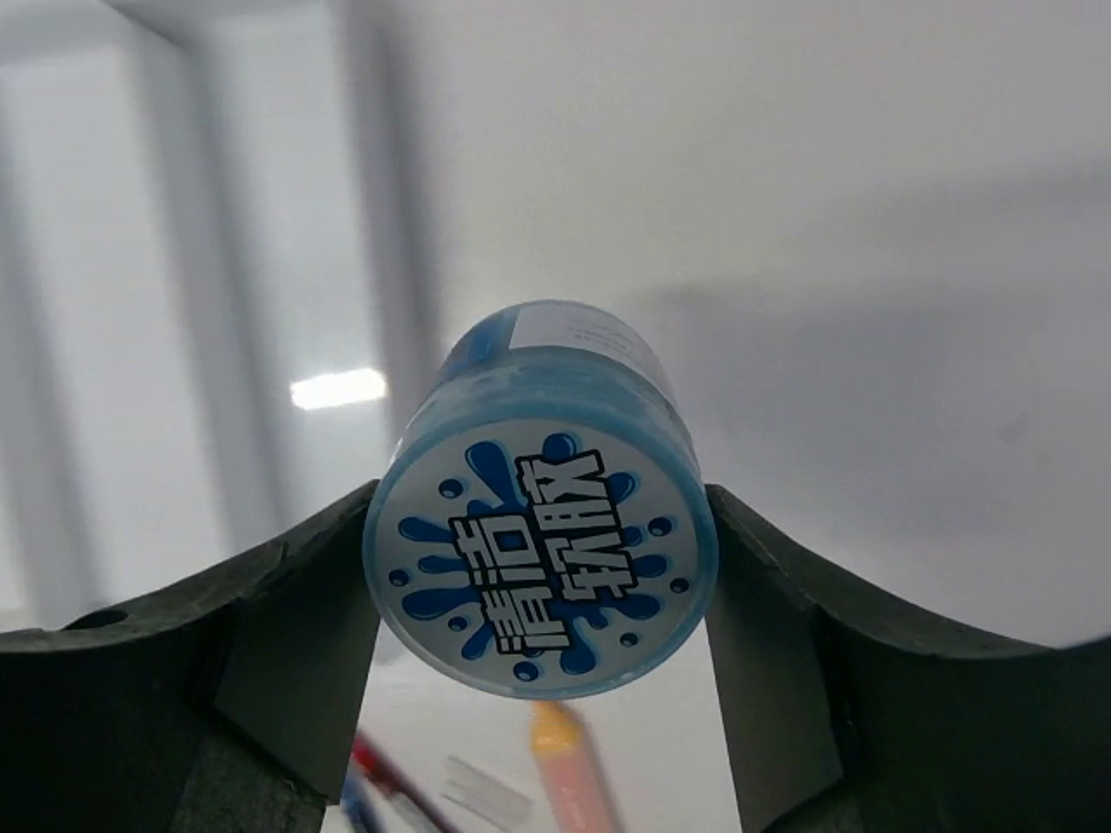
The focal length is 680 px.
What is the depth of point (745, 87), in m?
0.266
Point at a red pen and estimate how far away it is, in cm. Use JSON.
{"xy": [414, 807], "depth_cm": 31.6}
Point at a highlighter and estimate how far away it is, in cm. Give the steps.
Position in the image: (561, 750)
Endpoints: (541, 779), (592, 761)
Size in pixels = sqrt((592 - 541)**2 + (779 - 761)**2) = 54 px
Actual size ~ 2.5 cm
Depth = focal length * actual size / size in pixels = 680 * 2.5 / 54 = 31.5 cm
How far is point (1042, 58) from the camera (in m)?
0.254
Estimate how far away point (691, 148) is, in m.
0.271
